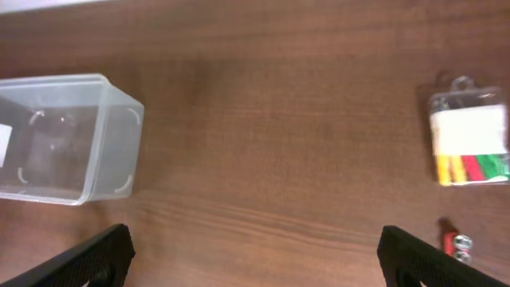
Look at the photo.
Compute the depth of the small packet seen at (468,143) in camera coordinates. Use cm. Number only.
28.2
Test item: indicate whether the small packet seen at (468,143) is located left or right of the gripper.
right
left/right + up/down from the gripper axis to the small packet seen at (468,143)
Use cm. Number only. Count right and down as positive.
23.8, 4.7
